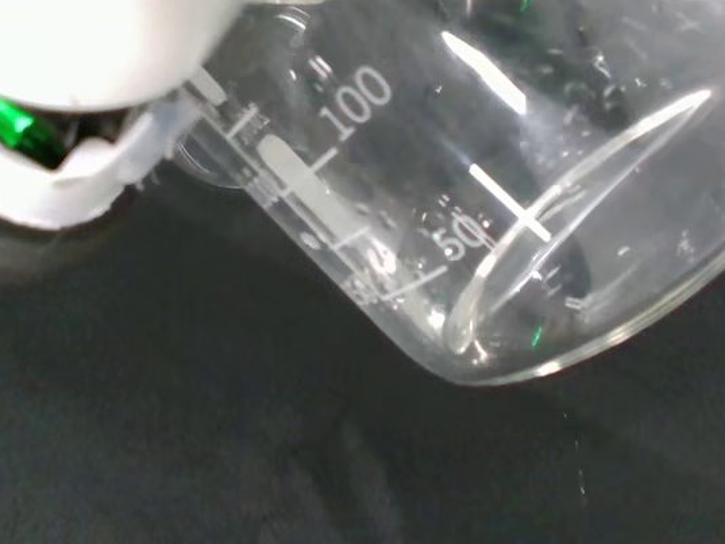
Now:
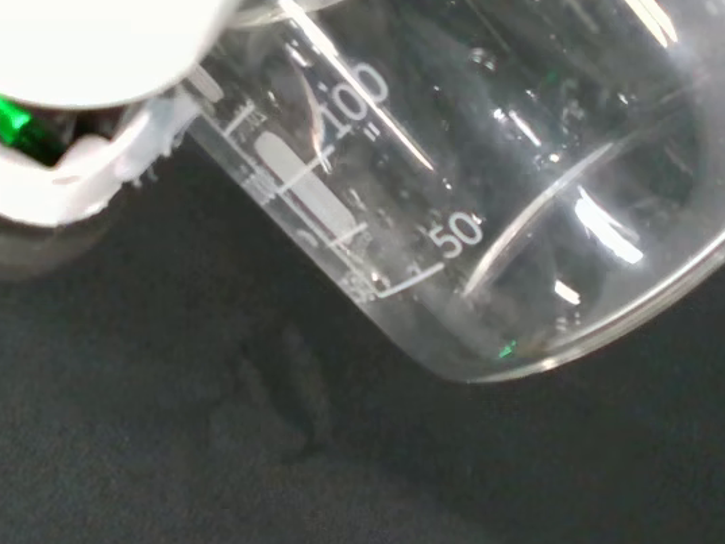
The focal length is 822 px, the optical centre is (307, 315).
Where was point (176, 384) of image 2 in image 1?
[218, 497]
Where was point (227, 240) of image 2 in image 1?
[272, 330]
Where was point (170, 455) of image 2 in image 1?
out of view
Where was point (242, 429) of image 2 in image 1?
out of view
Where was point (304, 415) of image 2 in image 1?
[370, 534]
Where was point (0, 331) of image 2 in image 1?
[35, 442]
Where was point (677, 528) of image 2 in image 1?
out of view
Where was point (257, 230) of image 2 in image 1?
[305, 316]
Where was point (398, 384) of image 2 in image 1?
[487, 493]
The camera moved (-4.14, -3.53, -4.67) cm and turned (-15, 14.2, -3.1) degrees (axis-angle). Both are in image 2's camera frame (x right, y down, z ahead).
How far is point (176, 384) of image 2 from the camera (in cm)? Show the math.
In image 1: (218, 497)
Lens distortion: small
Without the rotation = (218, 497) rotated by (15, -14.2, 3.1) degrees = (1, 271)
Shift in x = 1 - 176 = -175 px
Pixels from centre = 1 - 307 = -306 px
Depth = (focal length * move right - pixels from centre * move ahead) / shift = (822 * (-4.14) - (-306) * (-4.67)) / (-175) = (-3403.08 - 1429.02) / (-175) = -4832.1 / (-175) = 27.6 cm
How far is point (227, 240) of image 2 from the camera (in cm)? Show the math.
In image 1: (272, 330)
Lens distortion: small
Without the rotation = (272, 330) rotated by (15, -14.2, 3.1) degrees = (61, 98)
Shift in x = 61 - 227 = -166 px
Pixels from centre = 61 - 307 = -246 px
Depth = (focal length * move right - pixels from centre * move ahead) / shift = (822 * (-4.14) - (-246) * (-4.67)) / (-166) = (-3403.08 - 1148.82) / (-166) = -4551.9 / (-166) = 27.4 cm
